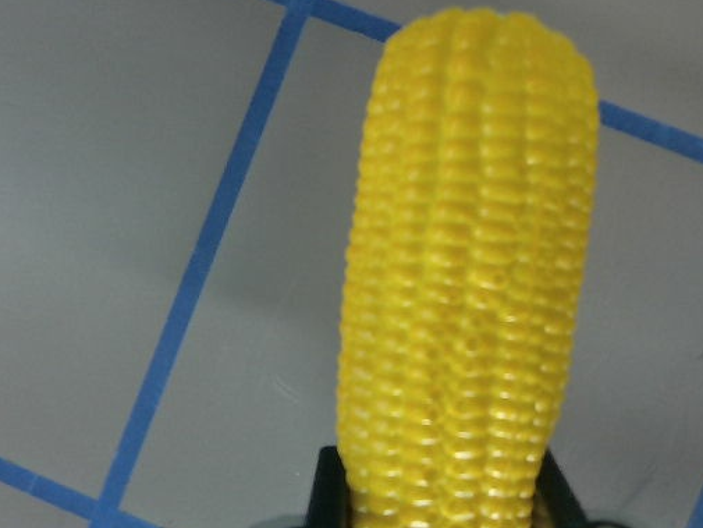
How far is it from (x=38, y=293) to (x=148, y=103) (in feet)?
0.31

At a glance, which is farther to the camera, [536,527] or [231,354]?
[231,354]

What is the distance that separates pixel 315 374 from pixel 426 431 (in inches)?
5.94

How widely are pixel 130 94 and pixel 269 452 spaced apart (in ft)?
0.54

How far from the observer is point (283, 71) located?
0.27 metres

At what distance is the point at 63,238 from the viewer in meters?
0.28

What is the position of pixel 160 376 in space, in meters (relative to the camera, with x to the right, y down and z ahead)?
(-0.082, 0.048, 0.282)

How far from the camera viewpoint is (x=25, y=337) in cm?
28.7

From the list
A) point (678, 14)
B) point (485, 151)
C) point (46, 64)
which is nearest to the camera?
point (485, 151)

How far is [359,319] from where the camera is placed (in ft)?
0.44

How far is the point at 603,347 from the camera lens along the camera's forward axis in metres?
0.26

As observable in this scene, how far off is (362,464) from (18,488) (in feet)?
0.73

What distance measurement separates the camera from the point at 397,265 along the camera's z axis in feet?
0.42

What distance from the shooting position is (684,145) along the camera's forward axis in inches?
10.18

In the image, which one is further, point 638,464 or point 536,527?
point 638,464

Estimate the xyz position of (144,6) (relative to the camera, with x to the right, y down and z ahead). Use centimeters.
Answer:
(-8.9, -11.1, 27.9)

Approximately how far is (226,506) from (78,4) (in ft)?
0.74

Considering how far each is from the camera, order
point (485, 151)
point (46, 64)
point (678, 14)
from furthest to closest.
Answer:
1. point (46, 64)
2. point (678, 14)
3. point (485, 151)

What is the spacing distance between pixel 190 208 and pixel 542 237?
0.19 metres

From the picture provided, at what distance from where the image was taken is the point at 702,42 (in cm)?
25.7

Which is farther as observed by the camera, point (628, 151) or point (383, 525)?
point (628, 151)

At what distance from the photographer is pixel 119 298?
11.14 inches

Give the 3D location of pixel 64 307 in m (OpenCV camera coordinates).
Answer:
(-0.124, 0.019, 0.285)
